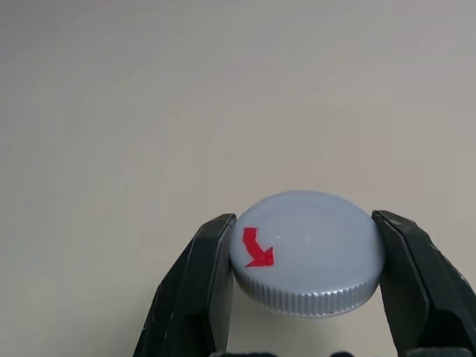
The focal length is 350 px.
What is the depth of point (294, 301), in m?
0.096
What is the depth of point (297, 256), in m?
0.104
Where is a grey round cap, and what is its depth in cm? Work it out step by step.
Position in the image: (306, 251)
Opposite edges: (230, 253), (384, 253)
Apparent size = 384 - 230 = 154 px
True size ≈ 4.8 cm
Depth = focal length × true size / apparent size = 350 × 4.8 / 154 = 10.9 cm
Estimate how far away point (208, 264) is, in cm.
9.1
